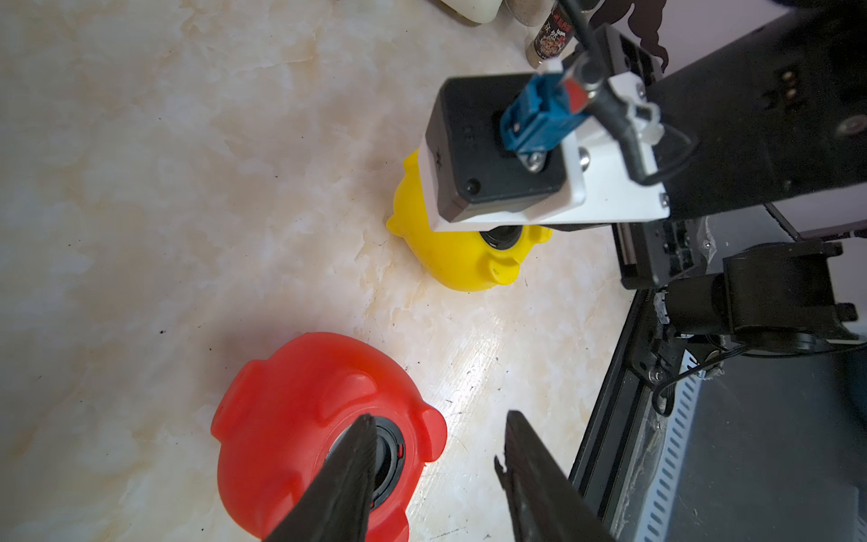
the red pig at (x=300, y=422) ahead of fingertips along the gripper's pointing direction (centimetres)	3.3
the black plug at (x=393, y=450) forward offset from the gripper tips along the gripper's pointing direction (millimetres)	41
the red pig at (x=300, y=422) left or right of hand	left
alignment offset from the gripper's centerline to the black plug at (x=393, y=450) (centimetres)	left: 2.3, down: 7.3
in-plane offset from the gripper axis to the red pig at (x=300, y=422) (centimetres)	left: 6.4, down: 4.1
